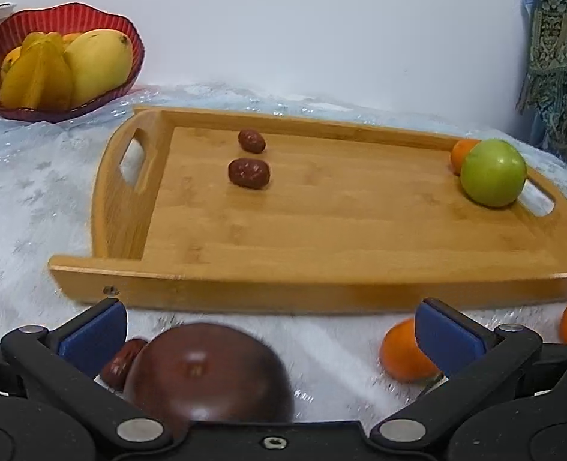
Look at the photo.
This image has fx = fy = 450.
the point at (481, 127) camera depth: 0.756 m
the point at (357, 21) camera depth: 0.690 m
the point at (430, 94) camera depth: 0.775 m
the point at (10, 189) camera depth: 0.300 m
the point at (213, 196) camera depth: 0.315 m
the point at (533, 253) camera depth: 0.306 m
direct distance the point at (213, 196)–the point at (10, 189): 0.163 m
range to the point at (218, 268): 0.218 m
